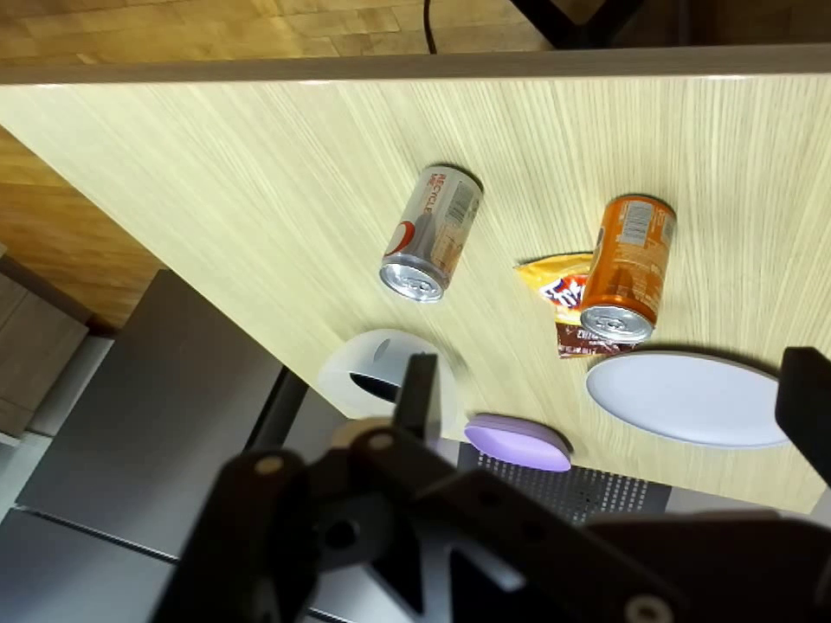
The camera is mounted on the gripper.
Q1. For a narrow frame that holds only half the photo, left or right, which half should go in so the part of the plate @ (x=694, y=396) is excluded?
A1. Left.

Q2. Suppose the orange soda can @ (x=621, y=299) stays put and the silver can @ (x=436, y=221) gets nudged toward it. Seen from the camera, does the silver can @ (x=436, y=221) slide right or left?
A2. Right.

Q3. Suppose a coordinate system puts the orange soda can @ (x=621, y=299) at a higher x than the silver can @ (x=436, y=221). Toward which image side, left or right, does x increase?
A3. Right.

